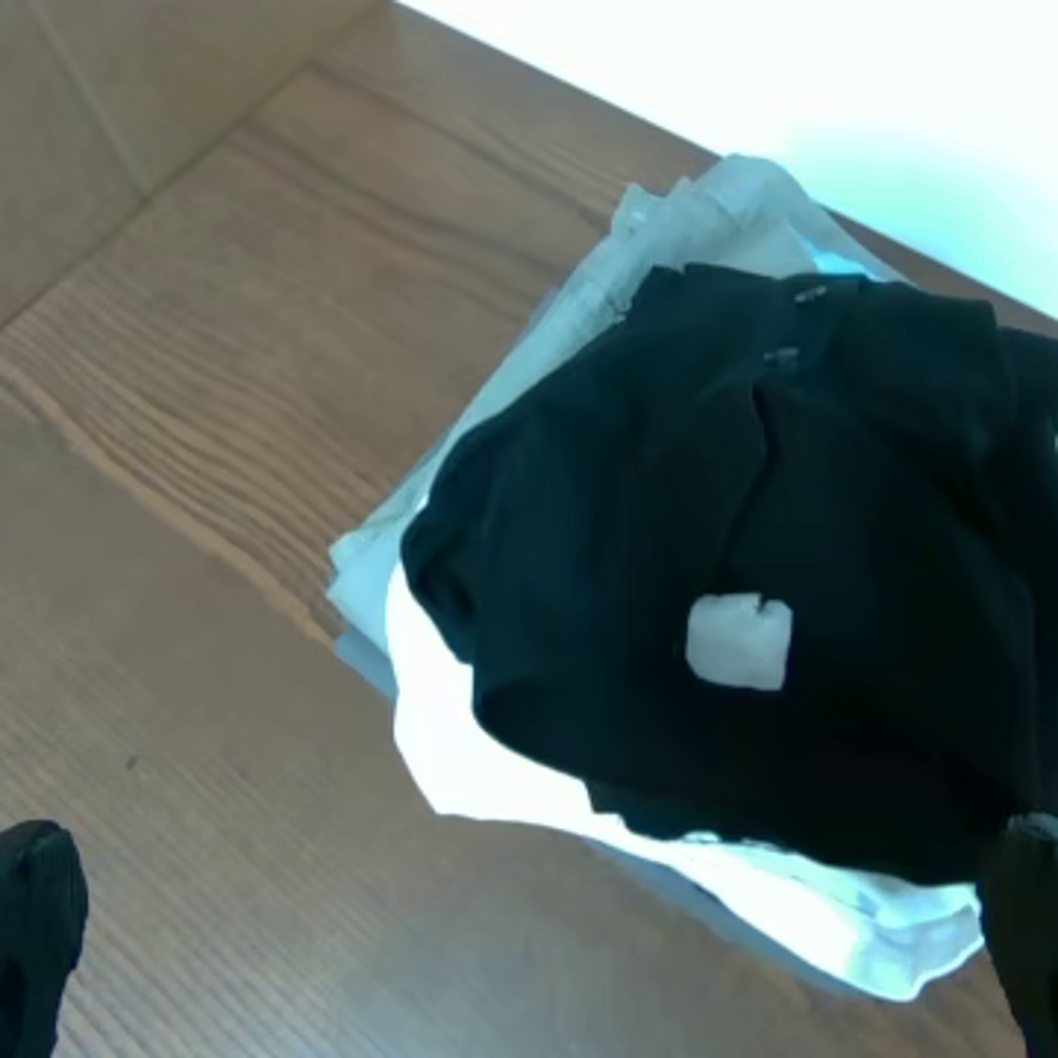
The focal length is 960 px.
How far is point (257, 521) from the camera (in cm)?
46.4
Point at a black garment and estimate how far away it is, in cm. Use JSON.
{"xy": [780, 445], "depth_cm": 28.6}
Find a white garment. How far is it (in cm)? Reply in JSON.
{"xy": [886, 930], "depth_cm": 30.2}
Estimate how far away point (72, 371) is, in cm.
50.7
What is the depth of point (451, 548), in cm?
31.3
